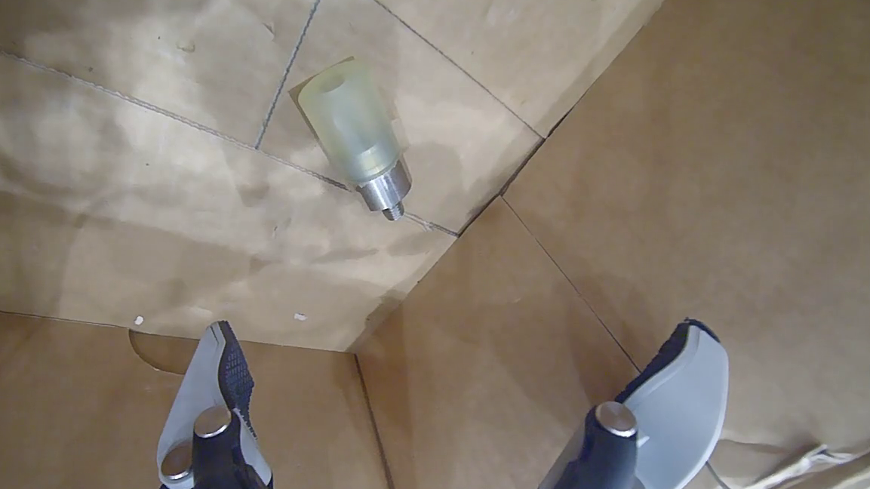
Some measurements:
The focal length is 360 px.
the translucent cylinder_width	1 inch
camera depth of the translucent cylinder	5 inches
